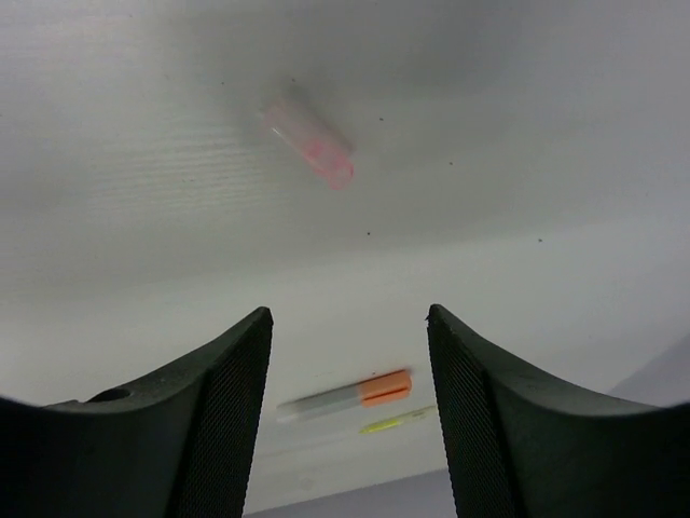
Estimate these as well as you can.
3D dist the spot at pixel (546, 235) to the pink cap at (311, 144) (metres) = 0.151
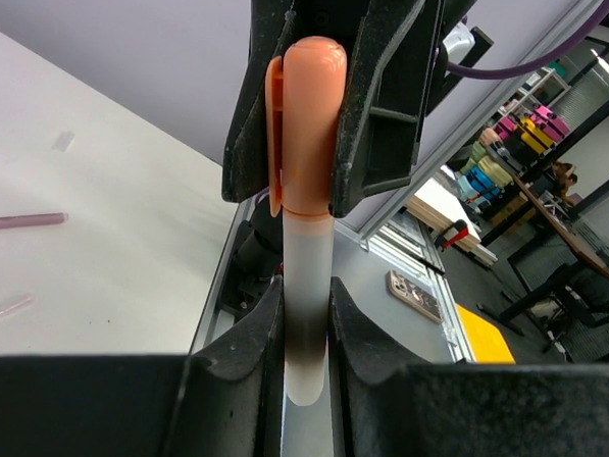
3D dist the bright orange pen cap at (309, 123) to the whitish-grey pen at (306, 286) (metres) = 0.047
